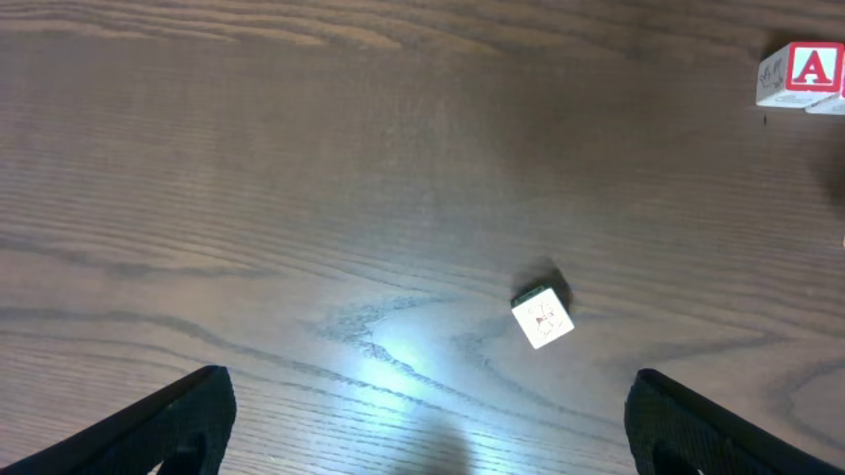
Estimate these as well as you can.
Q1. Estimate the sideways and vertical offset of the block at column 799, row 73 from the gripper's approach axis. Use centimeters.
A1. Right: 22.5 cm / up: 4.9 cm.

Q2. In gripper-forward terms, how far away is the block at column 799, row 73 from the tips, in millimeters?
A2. 204 mm.

